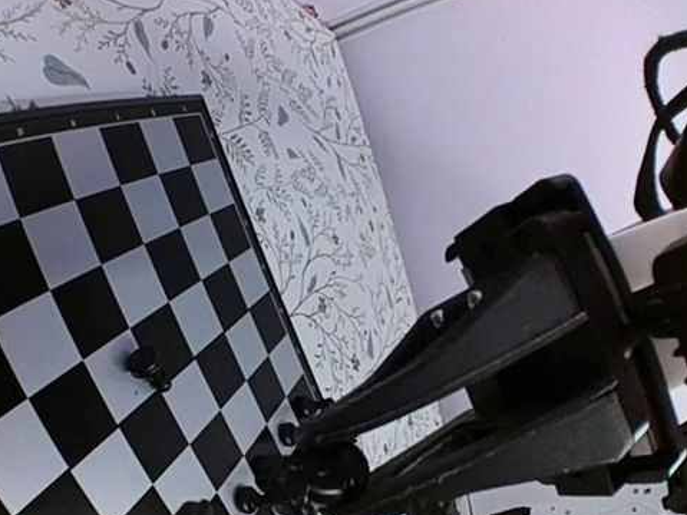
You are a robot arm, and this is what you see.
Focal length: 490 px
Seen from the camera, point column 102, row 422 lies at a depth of 6.9in.
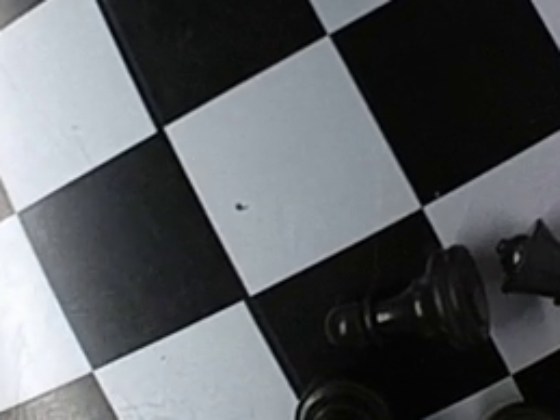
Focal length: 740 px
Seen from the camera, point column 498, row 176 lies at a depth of 4.4in.
